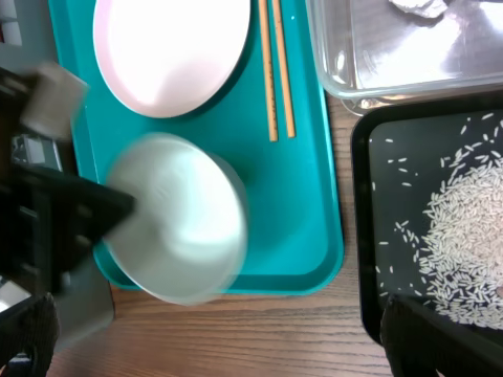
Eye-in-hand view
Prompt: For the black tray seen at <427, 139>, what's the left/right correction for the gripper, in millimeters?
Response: 162 mm right

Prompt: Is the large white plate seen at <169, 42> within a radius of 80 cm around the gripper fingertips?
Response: yes

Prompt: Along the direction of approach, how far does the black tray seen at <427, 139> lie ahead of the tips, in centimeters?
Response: approx. 18.4 cm

